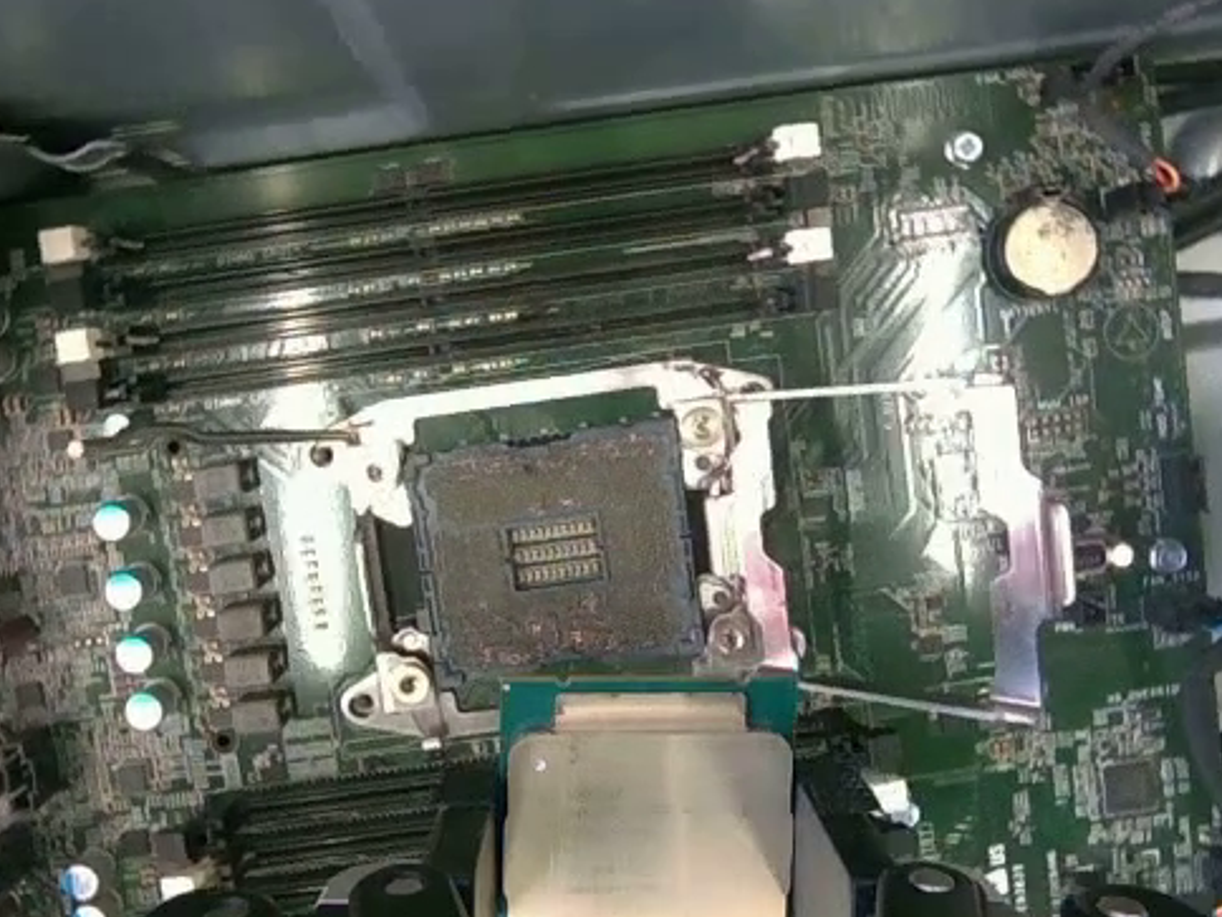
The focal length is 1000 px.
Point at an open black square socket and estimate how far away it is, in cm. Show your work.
Location: (556, 562)
Opposite edges: (423, 573), (688, 538)
Size in pixels = √((688 − 423)² + (573 − 538)²) = 267 px
Physical size ≈ 5.8 cm
Distance from the camera = focal length × physical size / size in pixels = 1000 × 5.8 / 267 = 21.7 cm
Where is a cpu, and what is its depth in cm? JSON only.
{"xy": [640, 829], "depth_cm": 14.4}
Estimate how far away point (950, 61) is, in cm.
21.1
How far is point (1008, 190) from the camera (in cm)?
21.8
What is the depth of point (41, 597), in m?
0.22
